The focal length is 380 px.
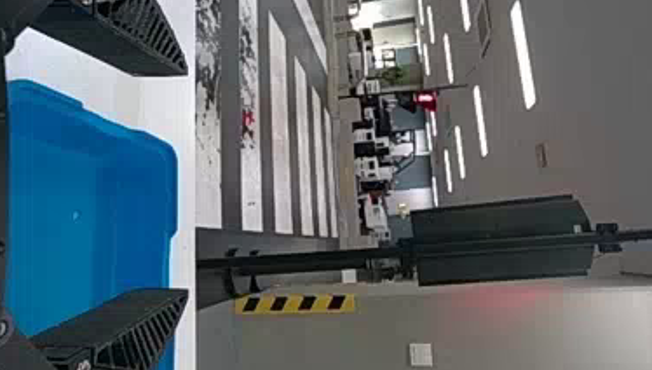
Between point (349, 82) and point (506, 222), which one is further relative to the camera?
point (349, 82)

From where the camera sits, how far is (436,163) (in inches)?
253.06

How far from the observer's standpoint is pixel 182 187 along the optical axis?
65.7 centimetres

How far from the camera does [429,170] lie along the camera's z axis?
654.0 cm

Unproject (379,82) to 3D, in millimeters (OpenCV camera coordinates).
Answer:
(909, -1749, 6462)

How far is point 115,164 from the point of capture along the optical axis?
1.604ft

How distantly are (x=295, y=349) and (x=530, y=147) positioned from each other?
10.370 ft

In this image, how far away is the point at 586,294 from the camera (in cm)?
209.2

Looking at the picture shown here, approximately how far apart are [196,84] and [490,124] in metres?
4.072

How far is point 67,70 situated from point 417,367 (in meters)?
2.298

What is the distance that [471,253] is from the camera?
5.036 feet

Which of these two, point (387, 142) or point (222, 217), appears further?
point (387, 142)

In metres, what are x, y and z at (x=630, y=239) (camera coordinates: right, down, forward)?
(1.137, 0.205, 1.409)

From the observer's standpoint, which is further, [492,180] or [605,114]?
[492,180]

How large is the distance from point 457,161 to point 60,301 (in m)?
6.263

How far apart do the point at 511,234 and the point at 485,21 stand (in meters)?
4.425

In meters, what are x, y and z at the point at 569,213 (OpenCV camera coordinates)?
(1.002, 0.119, 1.555)

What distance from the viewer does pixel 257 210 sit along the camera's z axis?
3017mm

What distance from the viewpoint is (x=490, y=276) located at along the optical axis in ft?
5.074

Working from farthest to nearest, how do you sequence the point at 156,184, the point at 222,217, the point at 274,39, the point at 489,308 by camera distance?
the point at 274,39
the point at 222,217
the point at 489,308
the point at 156,184

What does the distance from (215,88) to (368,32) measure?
15.397 feet

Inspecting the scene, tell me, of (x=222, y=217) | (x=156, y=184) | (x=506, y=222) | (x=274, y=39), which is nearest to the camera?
(x=156, y=184)

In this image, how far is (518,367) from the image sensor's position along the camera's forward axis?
210.3 centimetres
